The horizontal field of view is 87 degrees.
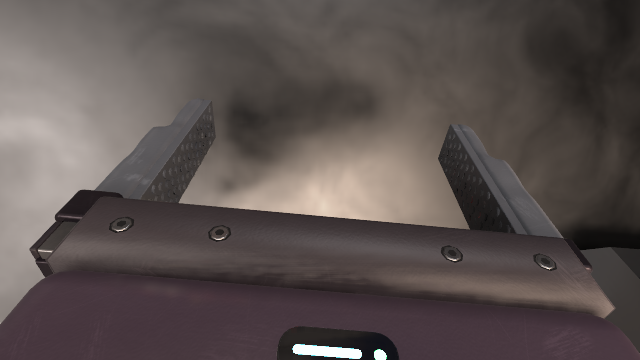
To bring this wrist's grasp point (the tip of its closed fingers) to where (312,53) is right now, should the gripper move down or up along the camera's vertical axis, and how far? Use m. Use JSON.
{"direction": "up", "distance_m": 0.050}

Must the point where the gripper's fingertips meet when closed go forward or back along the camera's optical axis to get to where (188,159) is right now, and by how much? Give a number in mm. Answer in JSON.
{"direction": "back", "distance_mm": 30}

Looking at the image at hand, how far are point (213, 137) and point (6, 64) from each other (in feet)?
0.36

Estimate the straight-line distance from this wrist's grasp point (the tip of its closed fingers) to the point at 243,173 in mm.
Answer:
68

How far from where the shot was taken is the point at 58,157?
18.0 cm

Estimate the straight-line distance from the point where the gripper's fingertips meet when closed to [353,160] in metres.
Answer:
0.06

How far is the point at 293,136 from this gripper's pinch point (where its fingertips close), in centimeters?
4.7

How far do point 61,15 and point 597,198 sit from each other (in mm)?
373

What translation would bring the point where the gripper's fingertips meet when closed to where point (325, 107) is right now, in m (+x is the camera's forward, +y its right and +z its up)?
(0.042, -0.001, 0.020)

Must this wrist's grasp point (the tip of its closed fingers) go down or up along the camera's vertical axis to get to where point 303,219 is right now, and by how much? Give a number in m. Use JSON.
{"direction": "down", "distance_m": 0.033}

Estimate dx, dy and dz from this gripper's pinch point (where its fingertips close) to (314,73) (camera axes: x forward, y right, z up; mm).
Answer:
(36, -8, 39)

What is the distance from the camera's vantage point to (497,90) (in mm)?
225

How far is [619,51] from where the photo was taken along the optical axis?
0.24 m

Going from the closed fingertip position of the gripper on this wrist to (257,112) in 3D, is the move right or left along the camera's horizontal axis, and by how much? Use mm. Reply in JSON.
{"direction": "left", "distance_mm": 41}

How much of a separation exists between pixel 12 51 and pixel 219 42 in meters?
0.10

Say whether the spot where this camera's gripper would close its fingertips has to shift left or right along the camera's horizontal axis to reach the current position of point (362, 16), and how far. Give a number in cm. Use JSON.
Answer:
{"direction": "right", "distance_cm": 2.0}

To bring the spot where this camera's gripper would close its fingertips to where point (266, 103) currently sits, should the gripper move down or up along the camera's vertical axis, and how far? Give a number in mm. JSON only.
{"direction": "up", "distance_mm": 21}

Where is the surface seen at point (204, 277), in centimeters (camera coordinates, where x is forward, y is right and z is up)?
(6.4, -2.2, -1.9)

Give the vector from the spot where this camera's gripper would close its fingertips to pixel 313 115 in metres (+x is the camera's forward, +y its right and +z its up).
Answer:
(0.041, -0.009, 0.015)

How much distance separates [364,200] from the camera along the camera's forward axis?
222 mm
